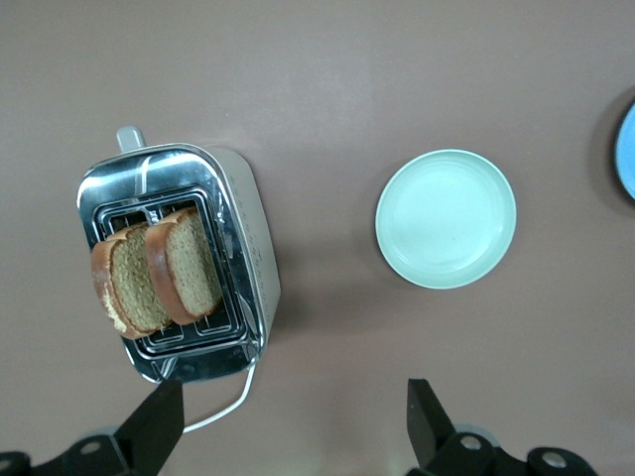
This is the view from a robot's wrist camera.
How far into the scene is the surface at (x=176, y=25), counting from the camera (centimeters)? 50.0 cm
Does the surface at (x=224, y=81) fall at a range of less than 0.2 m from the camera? No
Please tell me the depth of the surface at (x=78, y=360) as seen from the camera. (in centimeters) 60.1 cm
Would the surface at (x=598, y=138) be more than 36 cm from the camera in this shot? Yes
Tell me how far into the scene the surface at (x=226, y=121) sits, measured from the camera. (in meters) 0.527 m
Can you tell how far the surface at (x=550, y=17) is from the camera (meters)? 0.503 m
